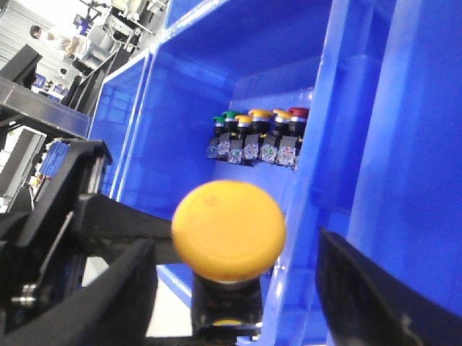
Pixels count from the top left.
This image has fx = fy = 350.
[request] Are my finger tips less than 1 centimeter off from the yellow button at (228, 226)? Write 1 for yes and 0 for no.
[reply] 0
